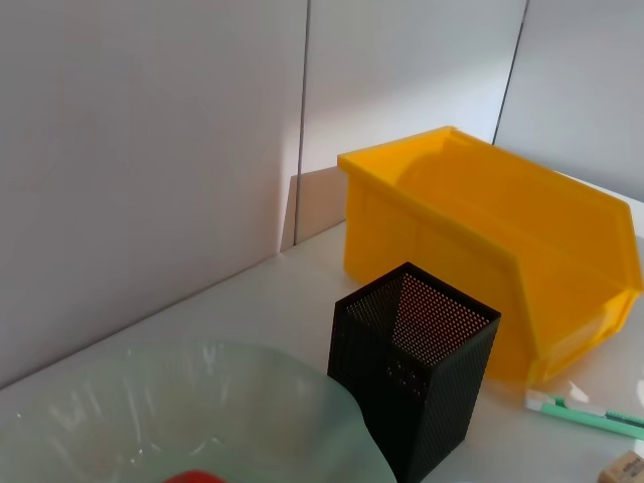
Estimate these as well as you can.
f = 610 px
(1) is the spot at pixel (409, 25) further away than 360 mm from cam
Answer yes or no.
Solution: Yes.
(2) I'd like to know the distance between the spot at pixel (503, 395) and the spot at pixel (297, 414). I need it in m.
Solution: Around 0.168 m, point to point.
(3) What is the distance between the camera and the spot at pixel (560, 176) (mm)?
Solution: 501 mm.
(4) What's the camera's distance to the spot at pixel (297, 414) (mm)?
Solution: It's about 382 mm away.
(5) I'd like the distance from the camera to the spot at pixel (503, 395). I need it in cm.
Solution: Estimated at 45.7 cm.
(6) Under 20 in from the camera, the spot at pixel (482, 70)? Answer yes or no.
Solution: No.
